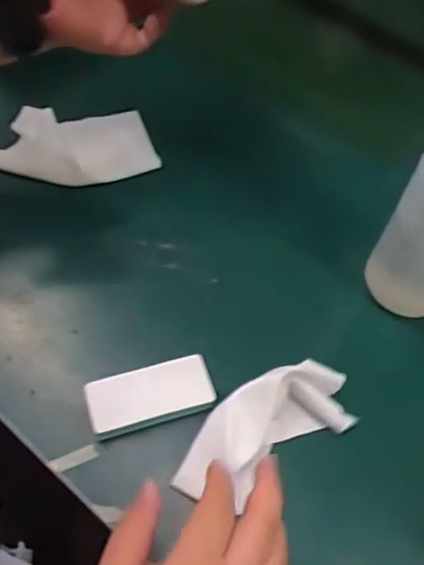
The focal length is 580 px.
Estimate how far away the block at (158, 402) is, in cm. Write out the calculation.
Edges: (88, 413), (210, 379)
Physical span: about 9.7 cm
Apparent span = sqrt((210 - 88)^2 + (413 - 379)^2) = 127 px
Depth = focal length * physical span / apparent span = 580 * 9.7 / 127 = 44.3 cm
